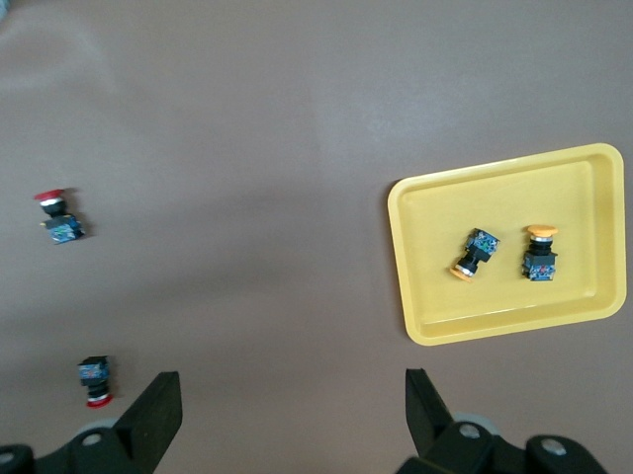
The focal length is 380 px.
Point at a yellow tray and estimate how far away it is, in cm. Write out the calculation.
Location: (570, 190)
Edges: (501, 162), (528, 329)
Size in pixels = √((528 - 501)² + (329 - 162)²) = 169 px
Real size ≈ 26.1 cm
Depth = focal length · real size / size in pixels = 380 · 26.1 / 169 = 58.7 cm
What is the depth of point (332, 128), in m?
0.560
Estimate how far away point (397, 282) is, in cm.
60.5
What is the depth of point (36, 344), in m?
0.637
